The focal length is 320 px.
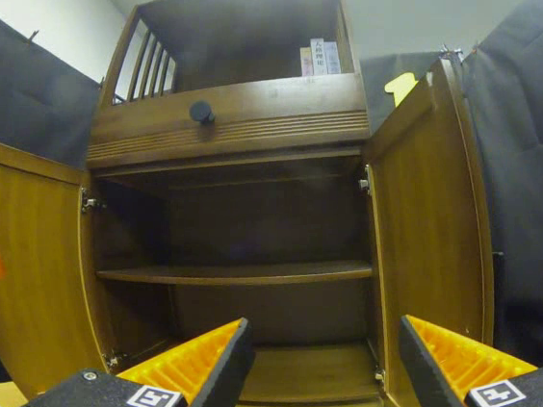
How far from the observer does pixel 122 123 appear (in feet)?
1.044

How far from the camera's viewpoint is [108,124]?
1.052ft

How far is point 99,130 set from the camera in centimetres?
32.2

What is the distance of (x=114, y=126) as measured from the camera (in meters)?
0.319

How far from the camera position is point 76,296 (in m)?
0.305

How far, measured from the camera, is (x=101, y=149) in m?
0.317

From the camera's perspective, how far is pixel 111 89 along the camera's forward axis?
33.1 centimetres
